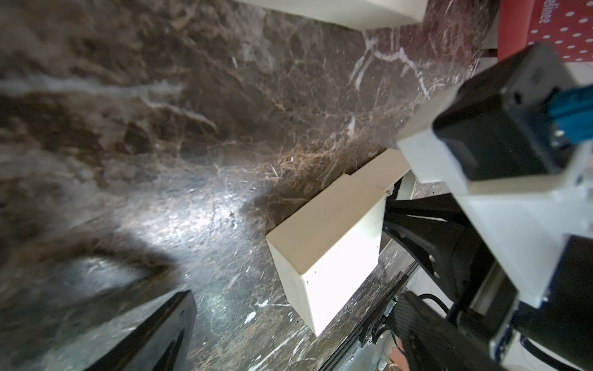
How far into the scene is the spot at x=421, y=33, counting from the camera, in cm?
approximately 17 cm
what depth is the spot at x=320, y=52 at
Report lengths in cm.
approximately 11 cm
Please compute the straight-line distance between the spot at x=53, y=158 and the spot at x=80, y=347. Report lengths in cm.
approximately 7 cm
Please tell me whether the spot at x=53, y=158 or the spot at x=246, y=141 is farther from the camera.
the spot at x=246, y=141
